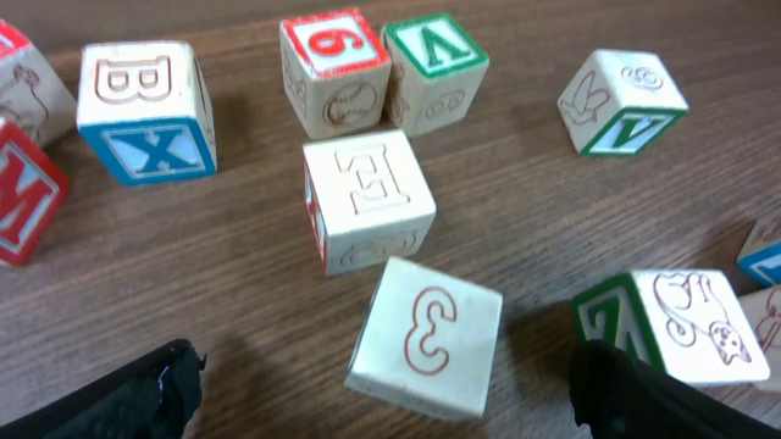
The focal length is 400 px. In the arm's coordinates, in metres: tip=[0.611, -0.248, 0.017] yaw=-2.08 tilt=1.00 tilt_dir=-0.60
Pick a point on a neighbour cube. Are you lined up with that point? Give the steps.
Neighbour cube: pixel (665, 315)
Spot straight below the gripper: (387, 360)
Gap right in the picture ≈ 0.074 m
Gap up in the picture ≈ 0.013 m
Picture right, in the arm's axes = (cos(yaw), sin(yaw)) = (cos(-2.08), sin(-2.08)) = (-0.487, -0.873)
Picture up, in the arm's axes = (-sin(yaw), cos(yaw)) = (0.873, -0.487)
Move = gap right × picture right + gap up × picture up = 0.074 × (-0.487, -0.873) + 0.013 × (0.873, -0.487) = (-0.025, -0.071) m
Target = tip + move = (0.611, -0.248) + (-0.025, -0.071) = (0.586, -0.319) m
Length of the move = √((-0.025)² + (-0.071)²) = 0.075 m
Lined up (within 0.02 m)? 0.075 ≥ 0.02, so no
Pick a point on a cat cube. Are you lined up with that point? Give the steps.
Cat cube: pixel (622, 103)
Spot straight below the gripper: (387, 360)
Gap right in the picture ≈ 0.085 m
Gap up in the picture ≈ 0.093 m
Picture right, in the arm's axes = (cos(yaw), sin(yaw)) = (cos(-2.08), sin(-2.08)) = (-0.487, -0.873)
Picture up, in the arm's axes = (-sin(yaw), cos(yaw)) = (0.873, -0.487)
Move = gap right × picture right + gap up × picture up = 0.085 × (-0.487, -0.873) + 0.093 × (0.873, -0.487) = (0.040, -0.119) m
Target = tip + move = (0.611, -0.248) + (0.040, -0.119) = (0.651, -0.367) m
Length of the move = √(0.040² + (-0.119)²) = 0.126 m
Lined up (within 0.02 m)? 0.126 ≥ 0.02, so no
